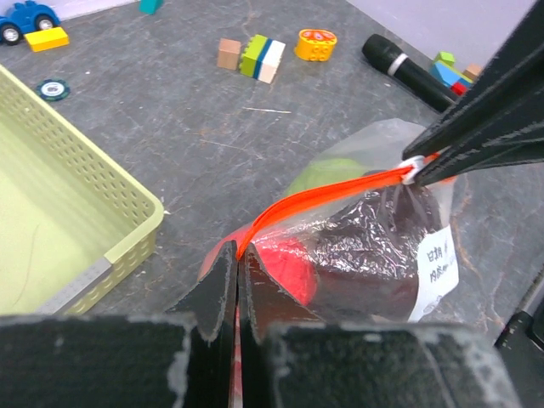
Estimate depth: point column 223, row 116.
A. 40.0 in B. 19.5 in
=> B
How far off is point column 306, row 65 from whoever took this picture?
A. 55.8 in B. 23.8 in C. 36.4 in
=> B
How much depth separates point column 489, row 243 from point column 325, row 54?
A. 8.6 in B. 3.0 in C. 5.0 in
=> C
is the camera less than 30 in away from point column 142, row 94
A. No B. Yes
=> B
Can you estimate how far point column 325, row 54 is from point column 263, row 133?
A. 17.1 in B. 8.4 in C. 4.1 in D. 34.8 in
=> B
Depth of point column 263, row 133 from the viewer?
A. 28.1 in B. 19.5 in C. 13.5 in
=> B
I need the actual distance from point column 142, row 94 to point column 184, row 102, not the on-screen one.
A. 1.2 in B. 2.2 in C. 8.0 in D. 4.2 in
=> B
